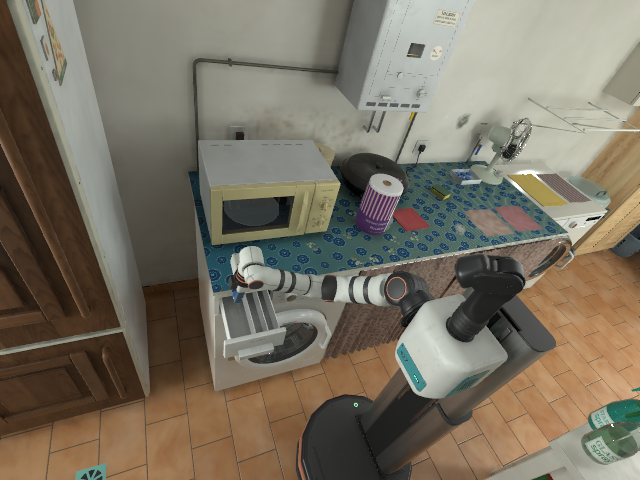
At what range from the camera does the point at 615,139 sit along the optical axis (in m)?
2.750

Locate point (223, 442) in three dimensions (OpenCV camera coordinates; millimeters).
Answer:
(-459, 962, 1647)

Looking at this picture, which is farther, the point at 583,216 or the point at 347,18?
the point at 583,216

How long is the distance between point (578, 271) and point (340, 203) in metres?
2.759

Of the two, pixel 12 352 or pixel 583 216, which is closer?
pixel 12 352

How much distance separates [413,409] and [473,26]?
1705 mm

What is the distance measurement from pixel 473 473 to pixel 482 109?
1991mm

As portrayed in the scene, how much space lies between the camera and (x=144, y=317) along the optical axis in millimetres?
1883

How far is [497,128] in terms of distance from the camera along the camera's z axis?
6.644ft

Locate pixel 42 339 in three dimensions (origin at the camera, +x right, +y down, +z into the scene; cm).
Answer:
(-88.3, 31.7, 110.2)

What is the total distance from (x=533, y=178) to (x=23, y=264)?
9.038ft

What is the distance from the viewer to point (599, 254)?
346.2cm

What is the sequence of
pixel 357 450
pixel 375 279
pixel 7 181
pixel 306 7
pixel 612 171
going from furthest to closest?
pixel 612 171 > pixel 357 450 > pixel 306 7 > pixel 375 279 > pixel 7 181

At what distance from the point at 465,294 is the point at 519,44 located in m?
1.599

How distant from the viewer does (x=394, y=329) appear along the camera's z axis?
207.7 cm

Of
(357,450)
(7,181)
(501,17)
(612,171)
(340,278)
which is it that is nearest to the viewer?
(7,181)

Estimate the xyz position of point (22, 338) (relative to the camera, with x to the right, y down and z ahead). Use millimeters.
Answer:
(-917, 304, 1068)

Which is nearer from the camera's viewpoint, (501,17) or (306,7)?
(306,7)

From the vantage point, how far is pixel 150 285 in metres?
2.085

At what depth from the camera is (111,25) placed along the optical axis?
1.158 metres

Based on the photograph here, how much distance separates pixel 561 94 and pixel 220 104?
6.933 ft

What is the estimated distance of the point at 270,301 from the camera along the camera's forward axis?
1.293m

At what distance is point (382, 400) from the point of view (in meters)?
1.386
